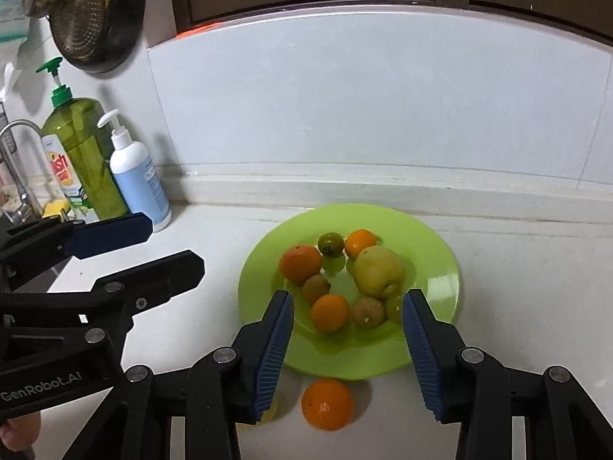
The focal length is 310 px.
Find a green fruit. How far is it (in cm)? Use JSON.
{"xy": [377, 271], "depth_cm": 26.9}
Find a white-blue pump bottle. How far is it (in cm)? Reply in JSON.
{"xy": [137, 180], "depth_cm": 34.0}
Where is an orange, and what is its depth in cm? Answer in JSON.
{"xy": [328, 403], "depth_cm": 18.7}
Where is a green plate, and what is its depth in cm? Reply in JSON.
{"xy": [353, 354], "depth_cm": 24.1}
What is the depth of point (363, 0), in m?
0.309
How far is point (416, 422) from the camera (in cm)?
20.0
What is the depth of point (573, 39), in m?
0.235
